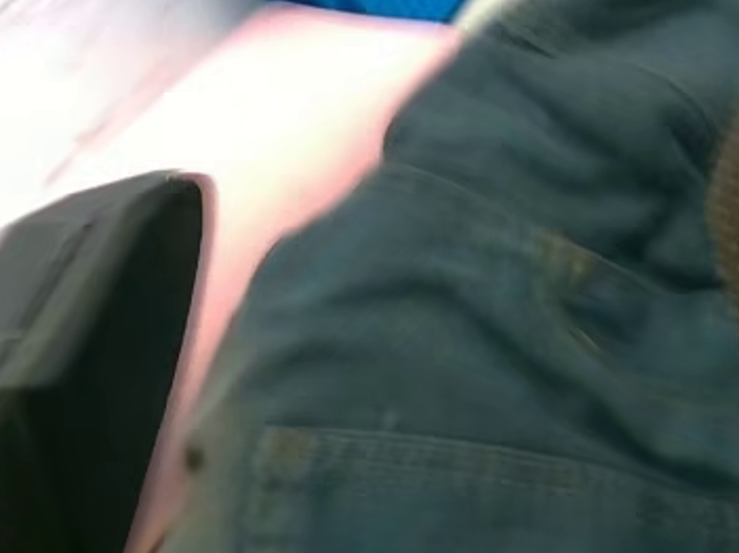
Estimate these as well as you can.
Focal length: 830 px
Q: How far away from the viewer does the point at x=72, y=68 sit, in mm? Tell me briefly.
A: The estimated depth of the point at x=72, y=68 from the camera is 523 mm.
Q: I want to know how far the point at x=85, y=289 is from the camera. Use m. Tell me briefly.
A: The distance between the lens and the point at x=85, y=289 is 0.07 m.
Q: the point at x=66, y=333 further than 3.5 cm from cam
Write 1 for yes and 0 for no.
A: 1
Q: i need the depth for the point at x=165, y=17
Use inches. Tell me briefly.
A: In camera coordinates, the point at x=165, y=17 has a depth of 21 in.
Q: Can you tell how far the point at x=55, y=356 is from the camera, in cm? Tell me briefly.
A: The camera sees the point at x=55, y=356 at a depth of 6 cm.
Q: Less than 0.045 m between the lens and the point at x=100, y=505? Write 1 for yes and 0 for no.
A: 0
